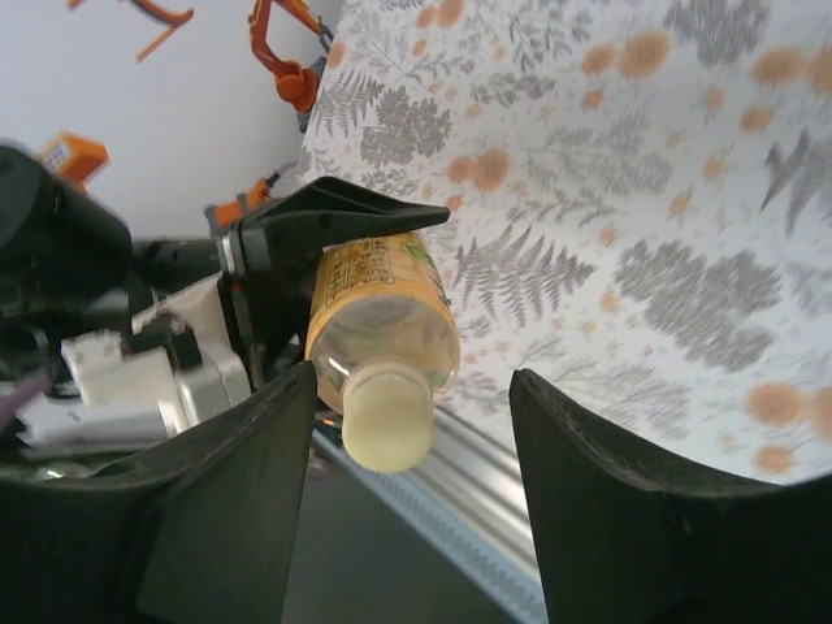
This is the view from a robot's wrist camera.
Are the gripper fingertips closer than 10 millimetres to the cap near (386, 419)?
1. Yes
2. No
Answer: 2
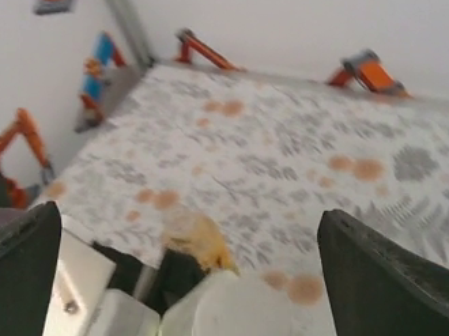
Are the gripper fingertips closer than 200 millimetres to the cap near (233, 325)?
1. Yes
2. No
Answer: 1
